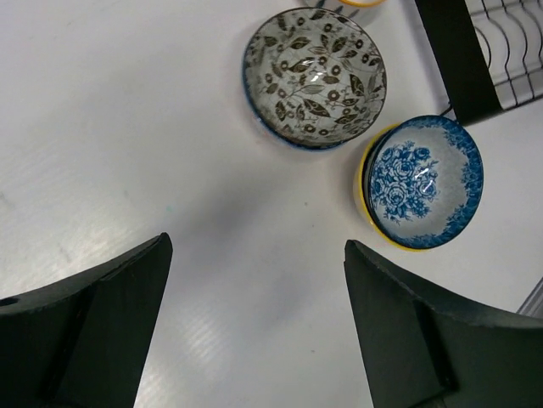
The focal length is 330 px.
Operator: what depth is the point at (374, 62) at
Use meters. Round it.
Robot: Roughly 0.28 meters.
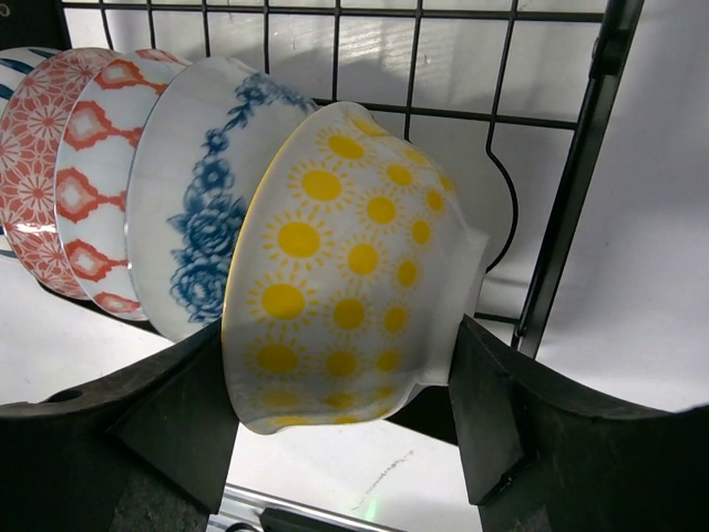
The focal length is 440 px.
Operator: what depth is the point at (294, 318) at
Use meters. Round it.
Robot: Roughly 0.11 meters.
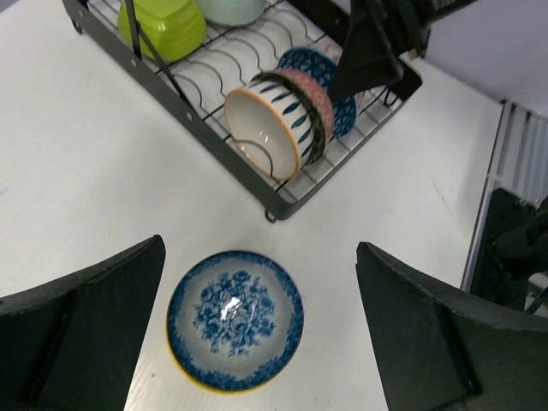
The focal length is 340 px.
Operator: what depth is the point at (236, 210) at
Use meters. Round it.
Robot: Roughly 0.40 meters.
